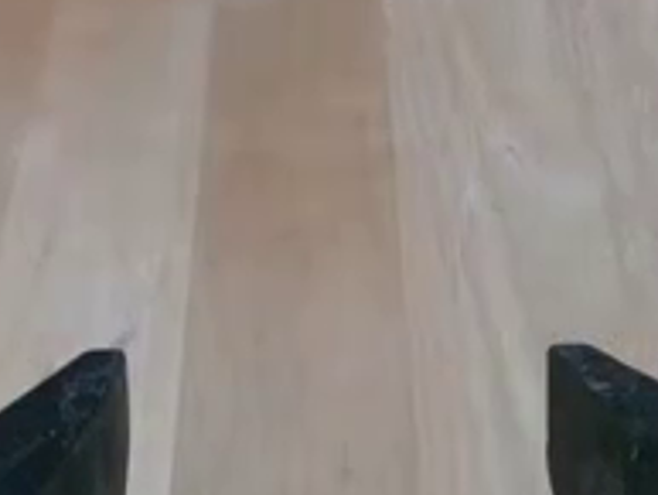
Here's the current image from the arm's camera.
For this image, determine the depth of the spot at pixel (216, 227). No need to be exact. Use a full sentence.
The spot at pixel (216, 227) appears at a camera distance of 26 cm.

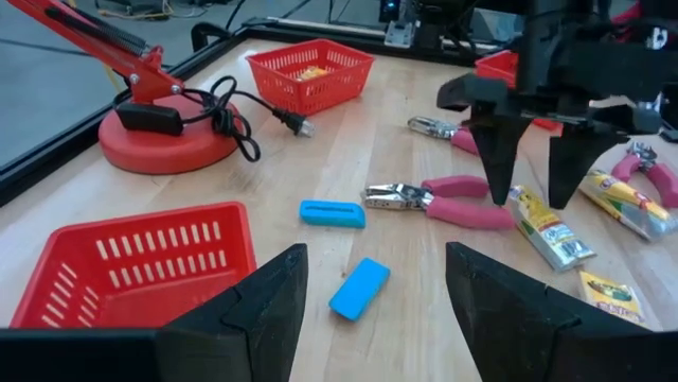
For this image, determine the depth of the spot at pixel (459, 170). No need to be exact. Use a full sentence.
The spot at pixel (459, 170) appears at a camera distance of 40 cm.

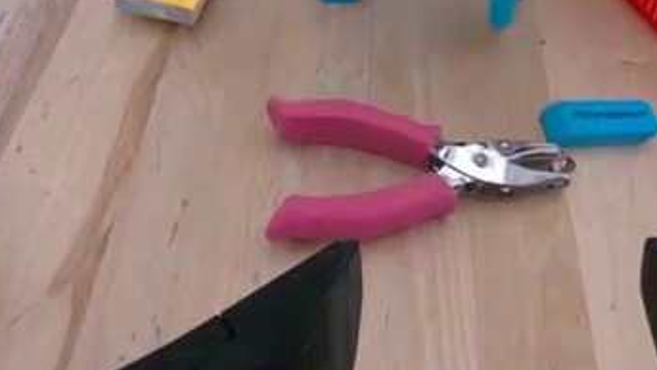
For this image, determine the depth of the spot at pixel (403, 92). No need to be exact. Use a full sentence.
The spot at pixel (403, 92) appears at a camera distance of 30 cm.

